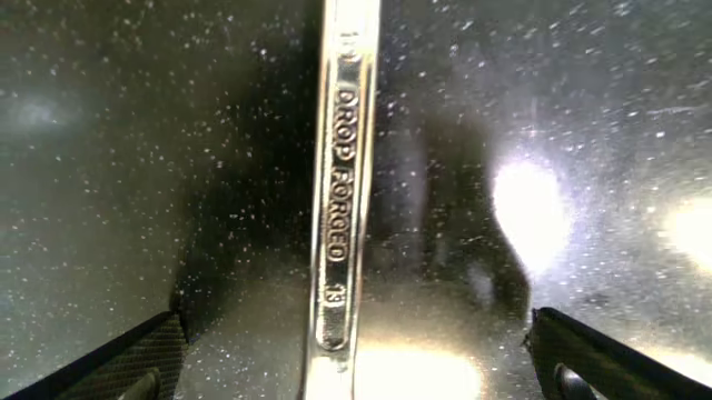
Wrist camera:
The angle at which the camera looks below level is 72°.
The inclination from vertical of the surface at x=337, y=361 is 87°.
